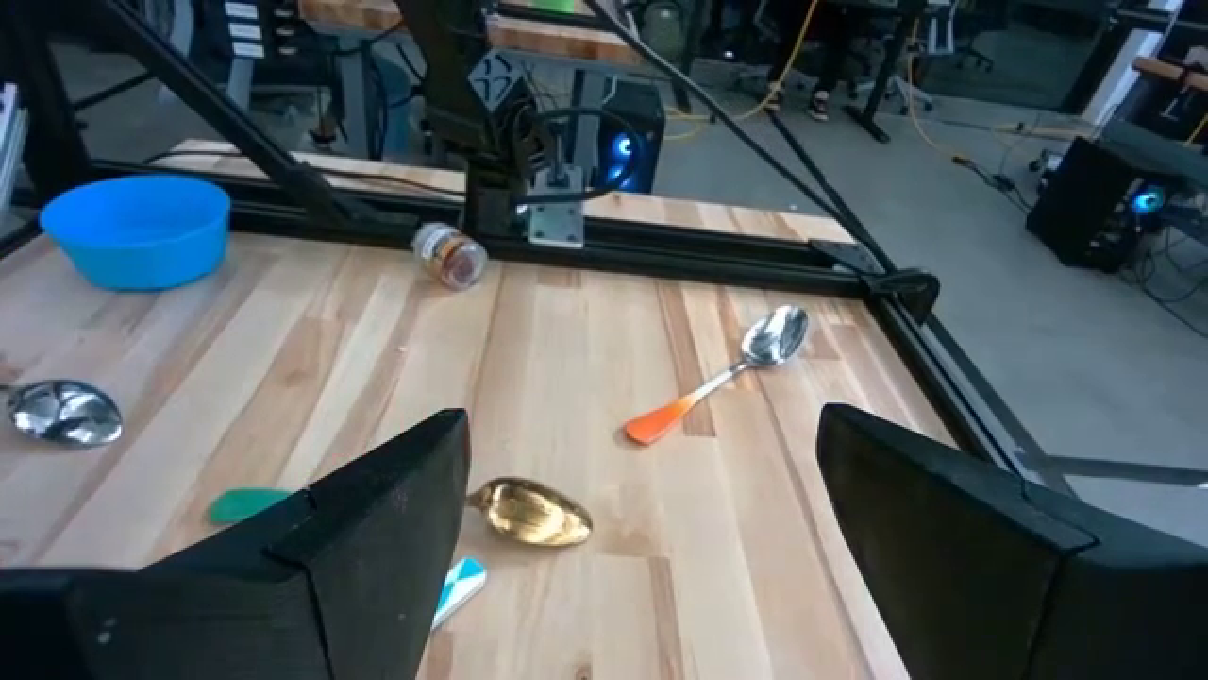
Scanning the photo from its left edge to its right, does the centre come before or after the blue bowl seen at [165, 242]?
After
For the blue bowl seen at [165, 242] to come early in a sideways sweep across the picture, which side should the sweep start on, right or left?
Left
